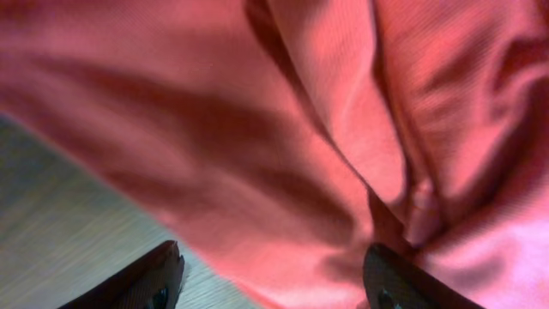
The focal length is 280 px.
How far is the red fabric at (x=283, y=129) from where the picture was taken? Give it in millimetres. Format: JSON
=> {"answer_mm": 96}
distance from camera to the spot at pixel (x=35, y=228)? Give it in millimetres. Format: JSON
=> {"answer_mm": 118}
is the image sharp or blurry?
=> blurry, soft focus
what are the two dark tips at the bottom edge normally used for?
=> They look like gripper fingertips, used for grasping and holding things.
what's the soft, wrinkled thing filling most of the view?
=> It's a piece of reddish-pink cloth with folds in it.
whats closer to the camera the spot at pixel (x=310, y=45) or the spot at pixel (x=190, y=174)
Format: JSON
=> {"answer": "spot at pixel (x=310, y=45)"}
